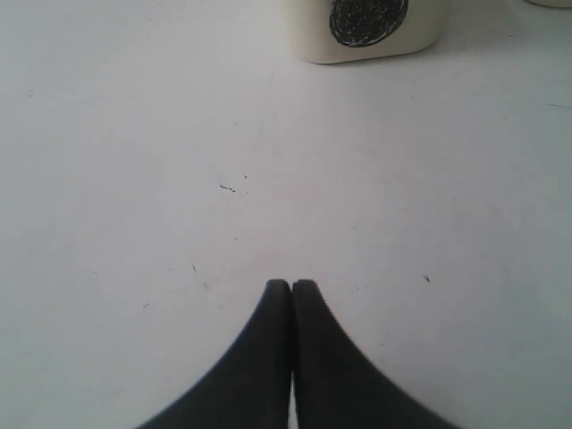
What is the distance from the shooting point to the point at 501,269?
0.264 m

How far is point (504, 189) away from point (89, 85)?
35.3 centimetres

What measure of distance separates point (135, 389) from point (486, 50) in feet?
1.231

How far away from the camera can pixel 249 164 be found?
0.329 metres

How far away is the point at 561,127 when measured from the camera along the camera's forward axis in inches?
12.93

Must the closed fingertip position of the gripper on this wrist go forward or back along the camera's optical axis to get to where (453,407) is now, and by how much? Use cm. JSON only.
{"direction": "forward", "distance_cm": 9.9}

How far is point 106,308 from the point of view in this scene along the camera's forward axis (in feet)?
0.880

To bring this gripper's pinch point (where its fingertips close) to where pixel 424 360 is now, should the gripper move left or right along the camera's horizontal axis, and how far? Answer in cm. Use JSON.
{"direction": "right", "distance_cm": 7.2}

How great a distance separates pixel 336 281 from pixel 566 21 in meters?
0.339

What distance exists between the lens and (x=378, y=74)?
379 millimetres

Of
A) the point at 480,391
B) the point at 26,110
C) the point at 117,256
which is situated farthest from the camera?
the point at 26,110

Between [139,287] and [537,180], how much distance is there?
271 millimetres

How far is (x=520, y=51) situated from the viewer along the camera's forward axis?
1.258 ft

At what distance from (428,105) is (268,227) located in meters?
0.167

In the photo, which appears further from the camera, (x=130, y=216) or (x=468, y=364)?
(x=130, y=216)

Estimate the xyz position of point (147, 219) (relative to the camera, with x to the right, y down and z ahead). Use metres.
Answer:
(-0.095, 0.017, 0.307)

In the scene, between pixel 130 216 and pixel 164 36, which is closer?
pixel 130 216

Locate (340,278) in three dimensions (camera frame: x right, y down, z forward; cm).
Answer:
(3.4, 5.1, 26.7)

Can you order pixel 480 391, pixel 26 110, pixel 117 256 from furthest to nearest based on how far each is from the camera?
pixel 26 110, pixel 117 256, pixel 480 391

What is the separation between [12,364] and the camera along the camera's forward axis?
25.1 centimetres

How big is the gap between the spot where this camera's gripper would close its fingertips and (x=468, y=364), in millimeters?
157

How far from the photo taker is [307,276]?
0.883 ft

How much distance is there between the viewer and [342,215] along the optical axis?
0.296 meters

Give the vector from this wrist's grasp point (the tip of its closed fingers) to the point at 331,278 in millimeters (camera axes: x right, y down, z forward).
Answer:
(27, 19, 148)

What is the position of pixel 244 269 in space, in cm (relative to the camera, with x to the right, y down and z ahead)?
(-2.5, 4.7, 27.7)

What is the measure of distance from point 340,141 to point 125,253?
0.569 ft

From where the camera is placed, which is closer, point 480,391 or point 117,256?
point 480,391
